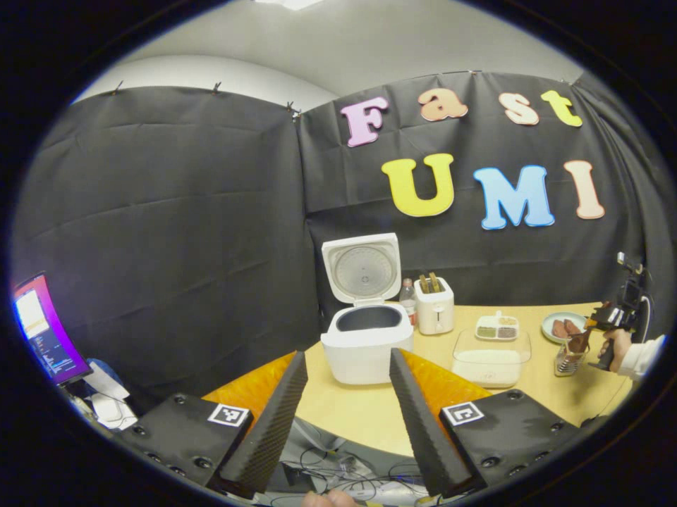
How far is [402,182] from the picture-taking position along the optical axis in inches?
40.40

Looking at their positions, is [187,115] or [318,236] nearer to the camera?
[187,115]

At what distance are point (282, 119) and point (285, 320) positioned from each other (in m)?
1.47

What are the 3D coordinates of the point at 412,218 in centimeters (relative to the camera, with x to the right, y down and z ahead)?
(35.9, -19.5, 104.6)

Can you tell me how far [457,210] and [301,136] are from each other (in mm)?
1160

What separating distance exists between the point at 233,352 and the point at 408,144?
4.720 ft

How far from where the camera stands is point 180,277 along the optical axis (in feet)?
2.41

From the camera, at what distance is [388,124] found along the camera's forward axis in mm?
1011

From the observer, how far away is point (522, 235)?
0.77m

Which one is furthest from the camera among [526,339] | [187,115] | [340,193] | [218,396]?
[340,193]

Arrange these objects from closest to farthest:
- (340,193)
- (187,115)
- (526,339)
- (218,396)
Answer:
(218,396) < (526,339) < (187,115) < (340,193)

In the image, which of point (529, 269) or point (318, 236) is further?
point (318, 236)

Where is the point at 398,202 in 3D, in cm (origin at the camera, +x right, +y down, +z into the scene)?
(29.7, -28.9, 106.0)

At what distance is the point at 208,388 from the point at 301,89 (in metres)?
3.03

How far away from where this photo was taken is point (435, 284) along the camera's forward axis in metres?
0.79

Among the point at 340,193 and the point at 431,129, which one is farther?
the point at 340,193

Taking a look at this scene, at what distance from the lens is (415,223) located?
104.4 cm

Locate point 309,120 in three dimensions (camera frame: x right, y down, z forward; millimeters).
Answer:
(-208, -1056, 1303)

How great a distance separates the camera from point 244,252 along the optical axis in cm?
101.6

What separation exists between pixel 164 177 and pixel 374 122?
1.10m

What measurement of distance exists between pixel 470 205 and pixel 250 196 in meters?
1.07

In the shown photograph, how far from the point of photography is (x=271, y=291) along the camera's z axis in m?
1.13

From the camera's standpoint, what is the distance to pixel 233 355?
2.897 feet
